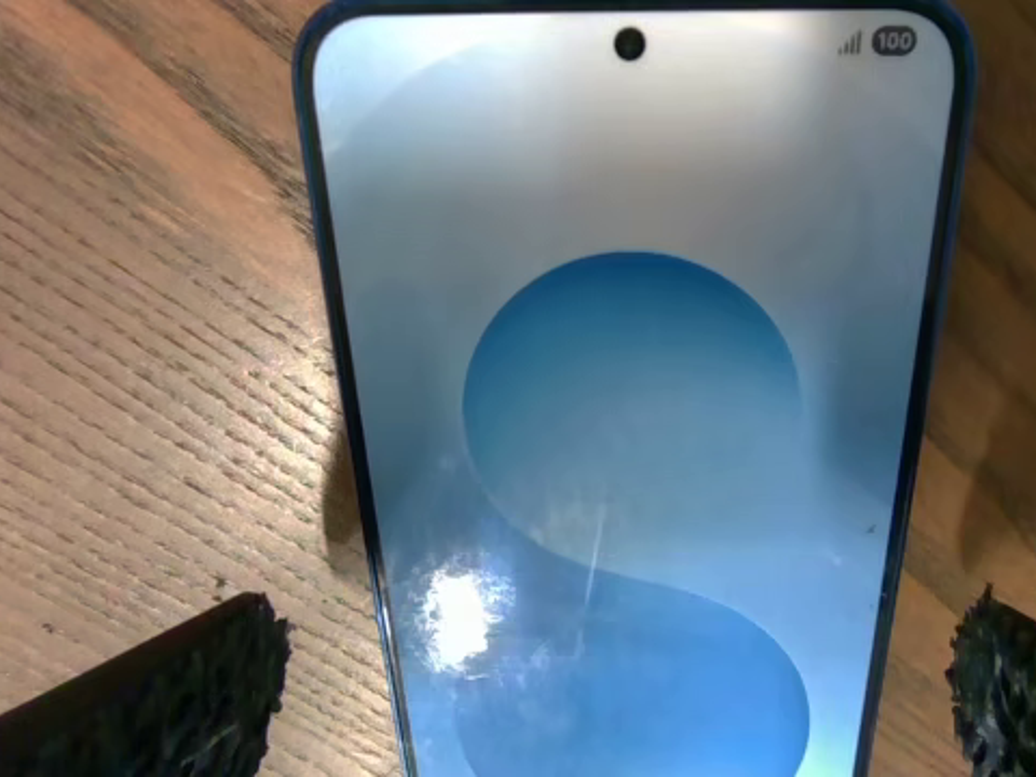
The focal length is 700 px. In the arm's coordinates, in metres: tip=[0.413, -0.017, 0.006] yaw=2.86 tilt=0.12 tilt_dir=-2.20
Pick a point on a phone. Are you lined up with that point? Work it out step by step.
Phone: at (631, 186)
Where the gripper would land: (616, 608)
Gap right in the picture ≈ 0.002 m
Gap up in the picture ≈ 0.059 m
Picture right, in the arm's axes = (cos(yaw), sin(yaw)) = (cos(2.86), sin(2.86)) = (-0.961, 0.278)
Picture up, in the arm's axes = (-sin(yaw), cos(yaw)) = (-0.278, -0.961)
Move = gap right * picture right + gap up * picture up = 0.002 * (-0.961, 0.278) + 0.059 * (-0.278, -0.961) = (-0.018, -0.056) m
Goal = tip + move = (0.413, -0.017) + (-0.018, -0.056) = (0.395, -0.073) m
Distance to move = sqrt((-0.018)^2 + (-0.056)^2) = 0.059 m
Lined up (within 0.02 m)? 0.059 >= 0.02, so no
